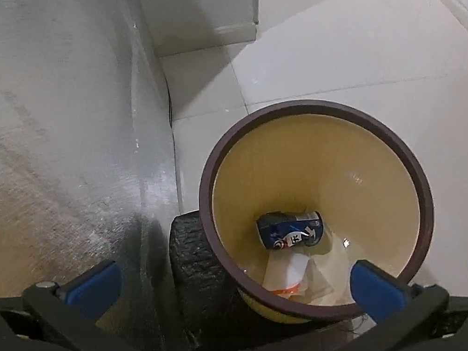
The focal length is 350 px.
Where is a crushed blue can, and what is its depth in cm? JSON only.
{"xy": [281, 230], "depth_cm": 52.8}
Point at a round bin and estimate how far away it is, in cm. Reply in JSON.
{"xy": [294, 156], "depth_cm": 45.8}
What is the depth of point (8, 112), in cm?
17.1
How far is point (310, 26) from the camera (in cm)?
122.3
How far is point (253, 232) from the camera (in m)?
0.55
